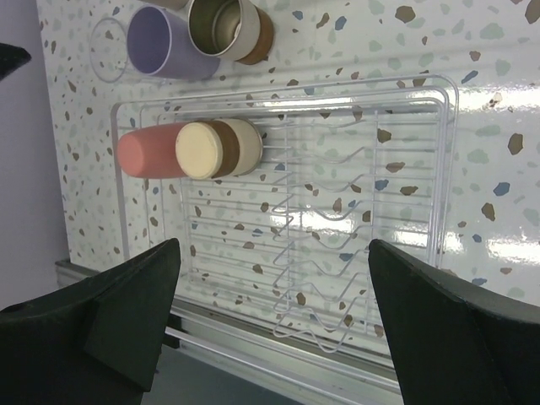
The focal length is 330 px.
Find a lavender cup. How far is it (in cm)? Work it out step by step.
Position in the image: (150, 59)
Endpoints: (157, 76), (185, 22)
Span in pixels = sqrt((185 - 157)**2 + (76 - 22)**2) = 61 px
True span ~ 7.2 cm
Depth = focal length * true span / span in pixels = 330 * 7.2 / 61 = 39.0 cm
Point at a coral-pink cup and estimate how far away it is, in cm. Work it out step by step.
Position in the image: (145, 151)
Endpoints: (150, 127), (151, 178)
Span in pixels = sqrt((151 - 150)**2 + (178 - 127)**2) = 51 px
True span ~ 6.3 cm
Depth = focal length * true span / span in pixels = 330 * 6.3 / 51 = 40.8 cm
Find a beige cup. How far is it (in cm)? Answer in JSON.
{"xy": [242, 27], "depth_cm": 35.5}
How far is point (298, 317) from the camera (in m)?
0.480
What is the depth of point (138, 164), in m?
0.394
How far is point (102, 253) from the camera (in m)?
0.687
